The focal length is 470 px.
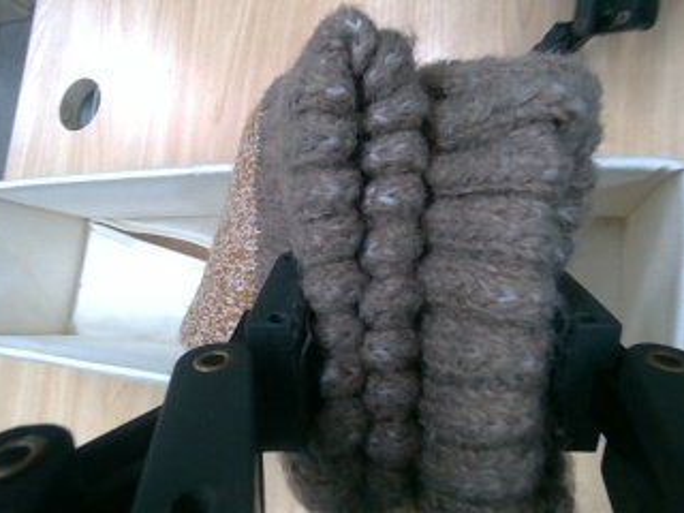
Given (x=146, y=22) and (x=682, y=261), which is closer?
(x=682, y=261)

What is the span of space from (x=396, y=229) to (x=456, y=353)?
23mm

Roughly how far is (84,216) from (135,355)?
0.16 meters

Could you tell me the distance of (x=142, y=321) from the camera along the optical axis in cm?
34.6

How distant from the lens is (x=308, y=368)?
8.3 centimetres

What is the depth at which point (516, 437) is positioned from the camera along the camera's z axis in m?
0.07

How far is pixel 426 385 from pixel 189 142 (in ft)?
1.11

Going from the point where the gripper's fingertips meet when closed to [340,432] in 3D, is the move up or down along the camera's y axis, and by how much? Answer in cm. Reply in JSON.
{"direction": "down", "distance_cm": 2.4}

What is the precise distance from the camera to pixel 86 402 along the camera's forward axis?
0.37 meters

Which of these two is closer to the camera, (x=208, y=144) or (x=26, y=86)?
(x=208, y=144)

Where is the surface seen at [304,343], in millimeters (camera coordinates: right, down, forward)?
(-6, 15, 82)

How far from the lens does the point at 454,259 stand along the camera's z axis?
3.11 inches

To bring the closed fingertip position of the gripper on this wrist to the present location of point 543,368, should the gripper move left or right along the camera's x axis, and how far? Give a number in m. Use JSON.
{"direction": "right", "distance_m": 0.019}

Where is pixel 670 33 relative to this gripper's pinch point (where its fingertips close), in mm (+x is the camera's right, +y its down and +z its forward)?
(167, -131, 134)

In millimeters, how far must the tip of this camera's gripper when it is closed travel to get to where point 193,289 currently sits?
247

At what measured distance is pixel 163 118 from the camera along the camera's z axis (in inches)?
15.13

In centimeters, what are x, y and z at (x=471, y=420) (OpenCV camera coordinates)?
(2.1, 2.6, 7.4)

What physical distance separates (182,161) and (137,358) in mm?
169

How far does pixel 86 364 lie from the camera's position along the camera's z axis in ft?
0.79

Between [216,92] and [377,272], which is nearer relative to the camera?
[377,272]

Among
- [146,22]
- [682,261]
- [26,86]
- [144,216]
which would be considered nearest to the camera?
[682,261]

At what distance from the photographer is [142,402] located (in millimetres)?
352

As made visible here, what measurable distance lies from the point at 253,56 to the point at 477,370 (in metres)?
0.34

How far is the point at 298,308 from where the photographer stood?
8.3 cm

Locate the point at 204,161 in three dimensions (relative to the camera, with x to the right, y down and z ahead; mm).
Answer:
(-106, -73, 362)

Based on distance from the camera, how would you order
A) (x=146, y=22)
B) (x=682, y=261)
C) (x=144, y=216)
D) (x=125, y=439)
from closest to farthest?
1. (x=125, y=439)
2. (x=682, y=261)
3. (x=144, y=216)
4. (x=146, y=22)

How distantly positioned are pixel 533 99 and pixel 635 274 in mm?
169
